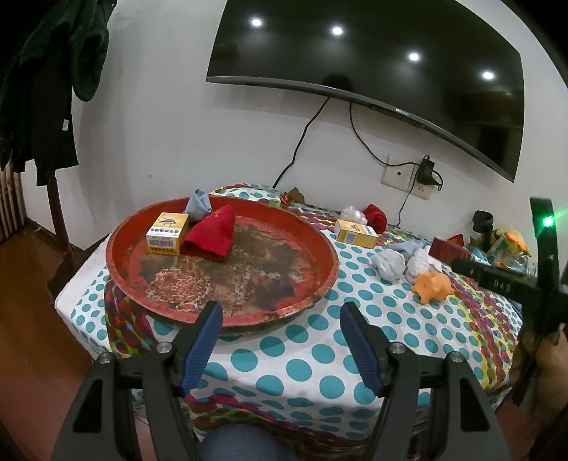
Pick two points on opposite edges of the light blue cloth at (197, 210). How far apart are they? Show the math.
Real size ≈ 5.6 cm
Opposite edges: (192, 222), (206, 192)
Size in pixels = sqrt((206 - 192)^2 + (222 - 192)^2) = 33 px
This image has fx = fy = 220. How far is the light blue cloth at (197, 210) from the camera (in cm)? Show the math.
Depth = focal length * real size / size in pixels = 220 * 5.6 / 33 = 37.3 cm
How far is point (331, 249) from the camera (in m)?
0.314
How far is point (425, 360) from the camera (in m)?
0.065
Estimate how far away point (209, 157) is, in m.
0.595
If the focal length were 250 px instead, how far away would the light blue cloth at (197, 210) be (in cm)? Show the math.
Depth = focal length * real size / size in pixels = 250 * 5.6 / 33 = 42.4 cm
